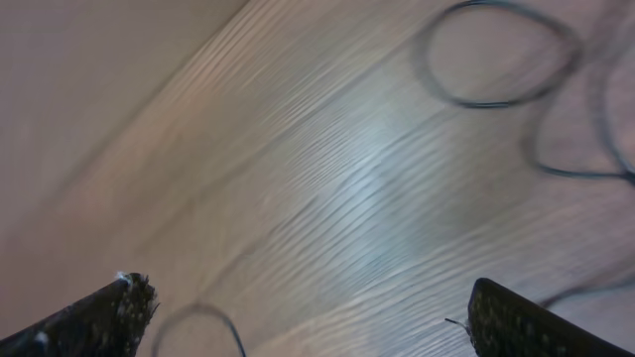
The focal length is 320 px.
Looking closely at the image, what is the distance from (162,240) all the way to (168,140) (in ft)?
0.468

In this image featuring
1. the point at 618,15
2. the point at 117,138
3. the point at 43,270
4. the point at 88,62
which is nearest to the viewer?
the point at 618,15

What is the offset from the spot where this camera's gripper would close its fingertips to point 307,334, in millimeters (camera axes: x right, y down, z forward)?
(-9, 159, 300)

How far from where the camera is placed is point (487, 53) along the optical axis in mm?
325

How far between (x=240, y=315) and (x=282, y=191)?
176 millimetres

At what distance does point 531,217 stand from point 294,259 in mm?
261

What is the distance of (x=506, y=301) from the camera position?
0.080 meters

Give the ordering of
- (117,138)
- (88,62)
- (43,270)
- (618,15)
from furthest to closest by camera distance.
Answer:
(43,270) > (117,138) > (88,62) > (618,15)

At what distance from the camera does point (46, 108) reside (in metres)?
0.403

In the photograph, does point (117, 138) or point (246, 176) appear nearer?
point (246, 176)

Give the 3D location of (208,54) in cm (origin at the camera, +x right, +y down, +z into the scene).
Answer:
(-14.0, -16.3, 42.5)

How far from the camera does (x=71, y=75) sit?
0.381m

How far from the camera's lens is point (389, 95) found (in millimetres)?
356

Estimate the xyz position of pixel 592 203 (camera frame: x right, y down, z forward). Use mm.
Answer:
(264, 26, 303)

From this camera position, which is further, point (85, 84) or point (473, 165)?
point (85, 84)

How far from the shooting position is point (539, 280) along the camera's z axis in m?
0.318

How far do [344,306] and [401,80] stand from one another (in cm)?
26.7

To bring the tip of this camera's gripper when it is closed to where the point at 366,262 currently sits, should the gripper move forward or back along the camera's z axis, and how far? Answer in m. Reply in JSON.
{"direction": "forward", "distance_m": 0.275}

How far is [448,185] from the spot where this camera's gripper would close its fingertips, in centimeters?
28.5

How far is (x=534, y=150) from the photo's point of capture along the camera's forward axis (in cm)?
31.6

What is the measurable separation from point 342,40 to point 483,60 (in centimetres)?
15.2

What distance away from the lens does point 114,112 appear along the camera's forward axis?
45.0cm

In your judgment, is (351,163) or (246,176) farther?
(246,176)

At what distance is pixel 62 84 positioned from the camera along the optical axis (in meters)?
0.392

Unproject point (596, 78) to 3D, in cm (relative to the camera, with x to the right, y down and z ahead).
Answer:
(26.4, -9.2, 29.8)

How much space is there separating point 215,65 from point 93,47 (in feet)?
0.448

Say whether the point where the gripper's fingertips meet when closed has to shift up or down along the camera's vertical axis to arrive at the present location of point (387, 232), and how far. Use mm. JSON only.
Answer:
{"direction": "down", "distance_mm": 28}
